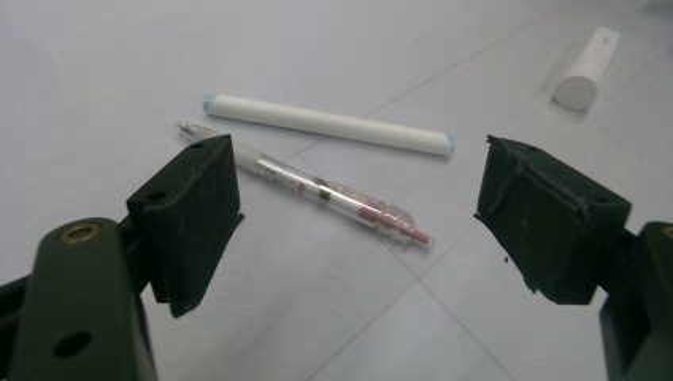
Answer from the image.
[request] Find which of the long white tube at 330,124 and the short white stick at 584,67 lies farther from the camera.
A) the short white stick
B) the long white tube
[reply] A)
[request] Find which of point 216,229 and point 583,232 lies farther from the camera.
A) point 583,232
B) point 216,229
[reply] B)
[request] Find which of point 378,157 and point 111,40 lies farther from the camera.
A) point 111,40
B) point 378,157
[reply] A)
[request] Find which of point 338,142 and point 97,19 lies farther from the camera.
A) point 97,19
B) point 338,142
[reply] A)
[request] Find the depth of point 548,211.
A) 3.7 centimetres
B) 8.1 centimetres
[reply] B)
